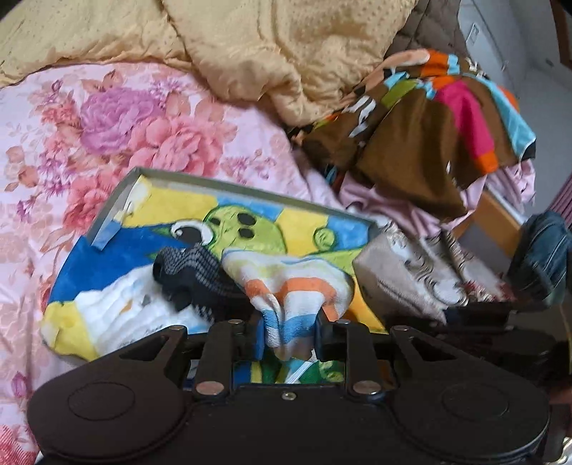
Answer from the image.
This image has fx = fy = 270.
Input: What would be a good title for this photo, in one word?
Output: Fabrics
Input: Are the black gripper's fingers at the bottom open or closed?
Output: Partly open, with cloth between them
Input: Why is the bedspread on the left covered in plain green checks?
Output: It isn't checked; the bedspread is pink with a floral pattern.
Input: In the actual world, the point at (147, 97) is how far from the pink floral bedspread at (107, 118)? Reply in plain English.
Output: The distance is about 73 mm.
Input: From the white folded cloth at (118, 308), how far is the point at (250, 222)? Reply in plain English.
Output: It comes to 202 mm.
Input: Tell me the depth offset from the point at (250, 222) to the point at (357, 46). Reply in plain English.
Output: 92 mm more distance.
